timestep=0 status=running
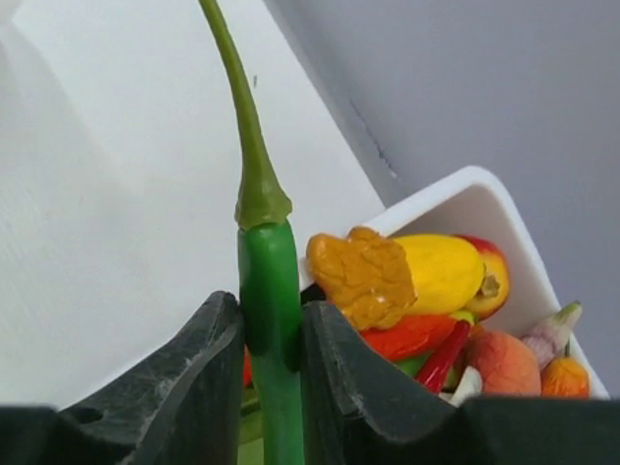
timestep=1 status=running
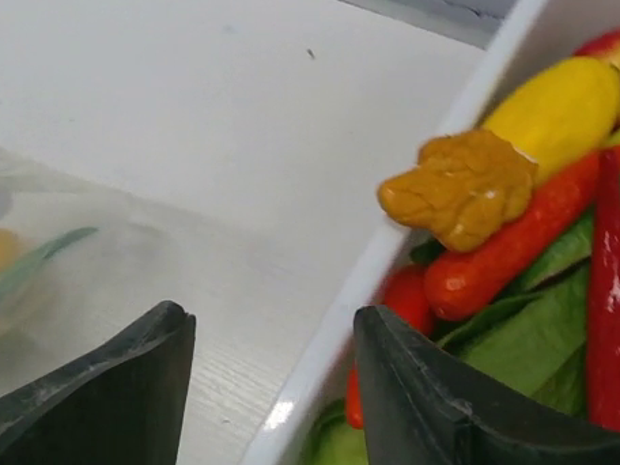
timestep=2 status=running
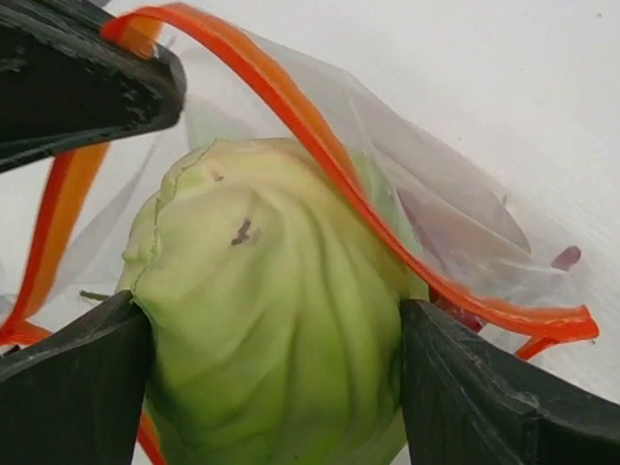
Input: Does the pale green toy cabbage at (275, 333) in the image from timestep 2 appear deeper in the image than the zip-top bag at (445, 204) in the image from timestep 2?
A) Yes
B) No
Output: B
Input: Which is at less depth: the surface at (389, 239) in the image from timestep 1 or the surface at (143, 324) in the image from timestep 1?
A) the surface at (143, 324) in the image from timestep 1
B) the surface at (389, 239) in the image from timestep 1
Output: A
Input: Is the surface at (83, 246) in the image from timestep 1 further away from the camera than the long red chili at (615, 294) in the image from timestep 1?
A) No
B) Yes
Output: B
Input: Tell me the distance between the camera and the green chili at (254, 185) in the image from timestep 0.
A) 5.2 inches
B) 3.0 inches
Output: A
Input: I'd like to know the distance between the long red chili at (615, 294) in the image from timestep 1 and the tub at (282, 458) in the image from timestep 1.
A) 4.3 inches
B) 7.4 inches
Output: B
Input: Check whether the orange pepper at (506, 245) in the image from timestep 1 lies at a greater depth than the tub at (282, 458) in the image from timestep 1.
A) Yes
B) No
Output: A
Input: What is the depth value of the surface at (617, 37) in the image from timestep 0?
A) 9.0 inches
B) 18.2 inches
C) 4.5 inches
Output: B
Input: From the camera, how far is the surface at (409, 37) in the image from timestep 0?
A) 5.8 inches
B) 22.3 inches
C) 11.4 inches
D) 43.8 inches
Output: B
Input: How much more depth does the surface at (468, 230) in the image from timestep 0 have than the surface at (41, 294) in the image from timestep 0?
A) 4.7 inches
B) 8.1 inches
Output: A
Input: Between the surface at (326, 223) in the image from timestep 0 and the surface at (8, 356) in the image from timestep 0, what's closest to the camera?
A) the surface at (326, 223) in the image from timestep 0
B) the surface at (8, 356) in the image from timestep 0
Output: B
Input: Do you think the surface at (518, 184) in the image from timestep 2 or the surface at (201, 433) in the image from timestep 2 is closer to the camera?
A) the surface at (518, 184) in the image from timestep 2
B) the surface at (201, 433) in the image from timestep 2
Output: B
